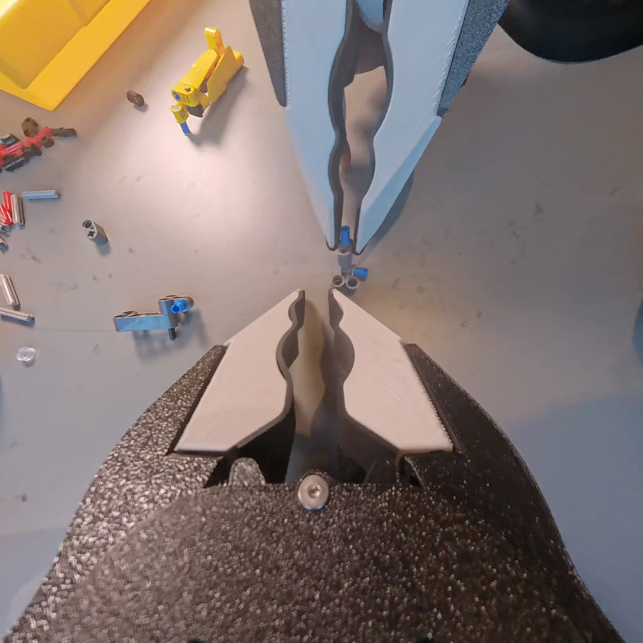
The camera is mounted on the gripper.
* **lens-to-point at column 512, row 215 distance (inches):** 6.2
* **the point at column 520, row 211 → the point at column 547, row 489 length (inches):** 5.8
* **the point at column 520, row 211 depth estimate (inches):** 6.3
* **depth to the point at column 426, row 422 (inches):** 2.8
* **the point at column 23, row 237 range from camera (inches):** 7.1
* **closest to lens, the point at column 547, row 489 or the point at column 58, row 422:** point at column 547, row 489
* **the point at column 566, row 140 distance to camera (inches):** 6.6
